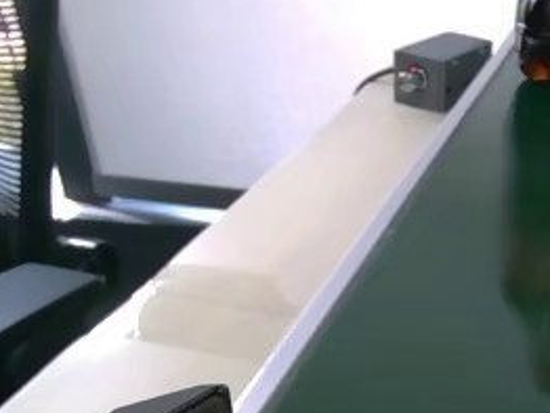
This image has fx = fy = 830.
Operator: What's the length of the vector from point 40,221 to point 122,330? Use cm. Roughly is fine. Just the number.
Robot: 41
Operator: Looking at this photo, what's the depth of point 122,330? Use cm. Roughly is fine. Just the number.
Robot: 34
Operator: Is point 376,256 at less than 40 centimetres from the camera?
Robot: Yes.
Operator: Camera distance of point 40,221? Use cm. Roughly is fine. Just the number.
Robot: 73
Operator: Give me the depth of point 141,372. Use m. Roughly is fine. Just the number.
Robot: 0.31
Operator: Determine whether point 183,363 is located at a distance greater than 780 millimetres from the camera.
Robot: No.
